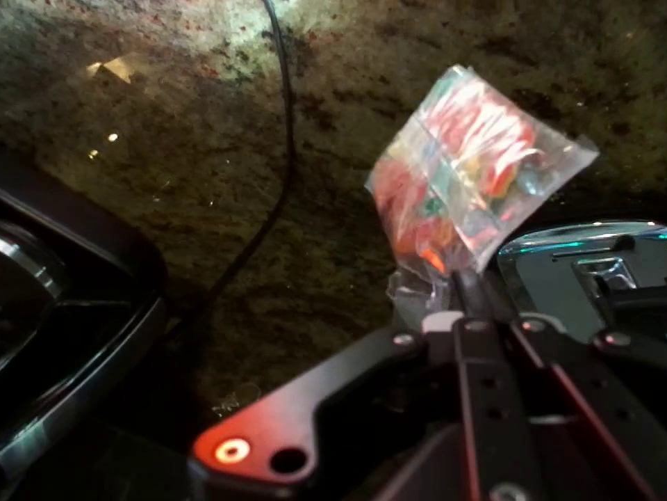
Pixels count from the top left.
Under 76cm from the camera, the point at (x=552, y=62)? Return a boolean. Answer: True
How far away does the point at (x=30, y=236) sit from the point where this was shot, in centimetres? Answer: 38.3cm.
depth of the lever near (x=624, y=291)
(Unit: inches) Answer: 10.4in.
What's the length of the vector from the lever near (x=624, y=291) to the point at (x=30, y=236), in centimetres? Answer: 39.2cm.
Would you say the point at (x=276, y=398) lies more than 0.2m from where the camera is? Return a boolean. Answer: False
